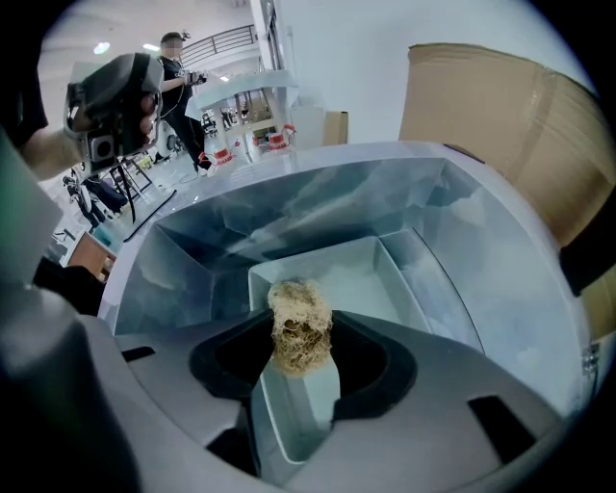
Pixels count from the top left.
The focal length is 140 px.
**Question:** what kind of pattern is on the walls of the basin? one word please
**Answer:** marbled

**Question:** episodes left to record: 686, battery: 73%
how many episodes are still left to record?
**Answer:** there are 686 episodes left to record.

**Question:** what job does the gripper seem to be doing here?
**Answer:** picking up or placing a scrubber

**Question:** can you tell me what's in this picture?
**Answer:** a wide-angle view of a gripper holding a tan, fibrous clump over a pale tray in a sink-like basin, with a cardboard box to the right and people in the background.

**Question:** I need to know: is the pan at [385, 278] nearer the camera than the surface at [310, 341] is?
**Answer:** no

